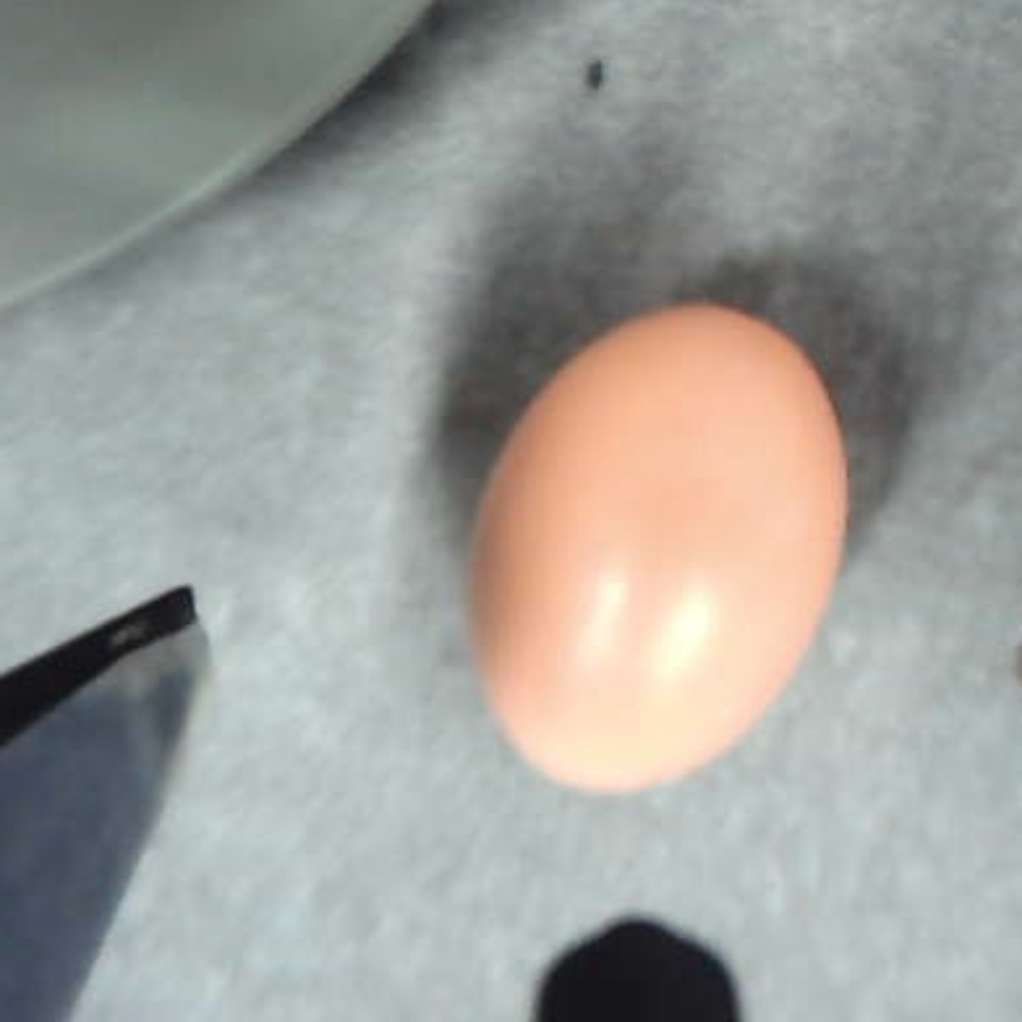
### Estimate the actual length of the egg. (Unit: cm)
Estimated 6.0 cm.

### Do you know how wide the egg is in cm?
About 4.3 cm across.

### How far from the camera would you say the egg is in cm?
13.4 cm.

